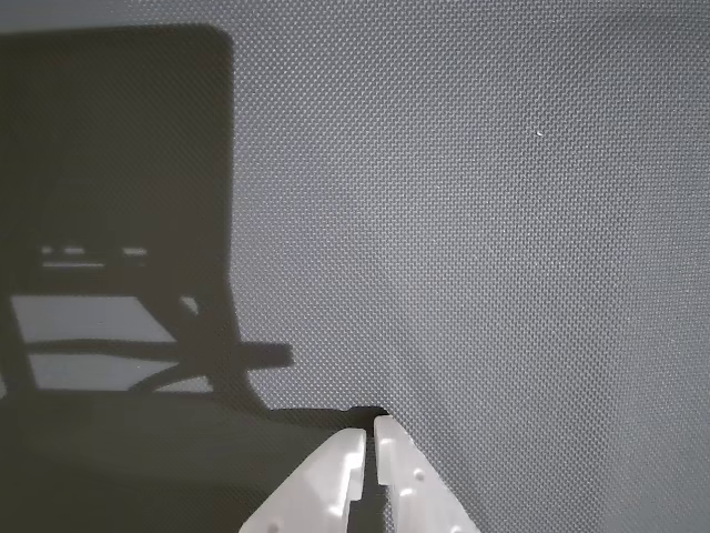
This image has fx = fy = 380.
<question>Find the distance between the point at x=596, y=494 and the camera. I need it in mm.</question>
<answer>103</answer>
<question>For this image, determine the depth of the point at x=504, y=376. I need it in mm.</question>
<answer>98</answer>
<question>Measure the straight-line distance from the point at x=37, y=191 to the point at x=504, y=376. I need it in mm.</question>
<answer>124</answer>
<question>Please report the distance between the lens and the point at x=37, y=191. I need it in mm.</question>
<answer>93</answer>
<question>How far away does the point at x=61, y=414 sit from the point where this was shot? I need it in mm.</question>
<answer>104</answer>
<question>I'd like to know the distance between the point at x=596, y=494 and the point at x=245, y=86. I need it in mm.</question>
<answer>137</answer>
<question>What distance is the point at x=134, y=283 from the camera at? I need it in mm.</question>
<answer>96</answer>
